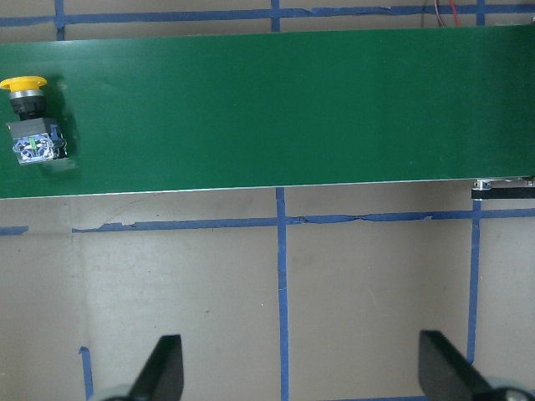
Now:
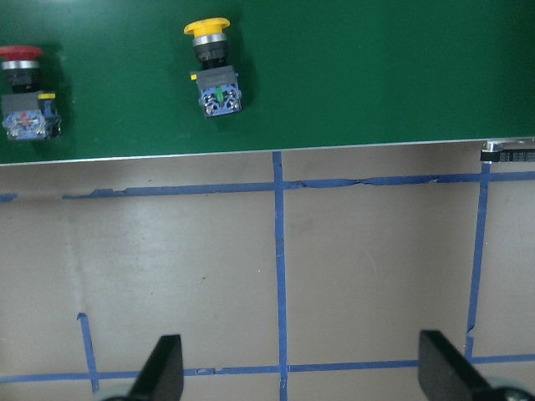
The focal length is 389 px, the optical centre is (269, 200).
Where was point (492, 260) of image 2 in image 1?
[487, 294]
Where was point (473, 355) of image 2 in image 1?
hidden
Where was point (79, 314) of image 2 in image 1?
[81, 348]
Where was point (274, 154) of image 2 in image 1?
[277, 190]
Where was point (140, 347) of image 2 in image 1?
hidden
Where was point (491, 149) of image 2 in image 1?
[480, 188]
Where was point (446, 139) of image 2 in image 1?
[439, 178]
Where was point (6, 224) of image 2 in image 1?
[15, 256]
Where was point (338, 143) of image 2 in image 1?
[339, 180]
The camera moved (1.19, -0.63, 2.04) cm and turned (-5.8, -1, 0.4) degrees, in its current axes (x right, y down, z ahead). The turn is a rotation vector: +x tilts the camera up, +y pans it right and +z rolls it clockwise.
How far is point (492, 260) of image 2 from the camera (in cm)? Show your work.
In image 1: (487, 294)
Lens distortion: small
With the camera's turn undone = (487, 294) rotated by (5.8, 1, -0.4) degrees = (492, 252)
Parallax in y = 252 - 260 = -8 px, too small to triangulate
Depth by eye ≈ 47.2 cm
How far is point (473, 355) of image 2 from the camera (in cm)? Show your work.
In image 1: hidden, so can't triangulate
Depth by eye ≈ 50.1 cm
